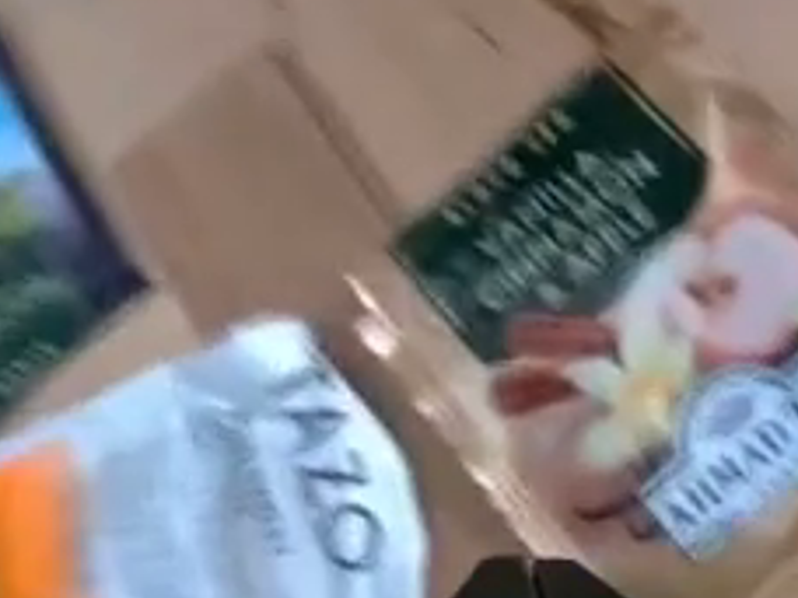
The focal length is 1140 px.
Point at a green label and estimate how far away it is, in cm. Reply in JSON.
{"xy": [575, 201], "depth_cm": 16.6}
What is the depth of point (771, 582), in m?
0.151
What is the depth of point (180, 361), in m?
0.180
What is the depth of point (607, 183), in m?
0.165
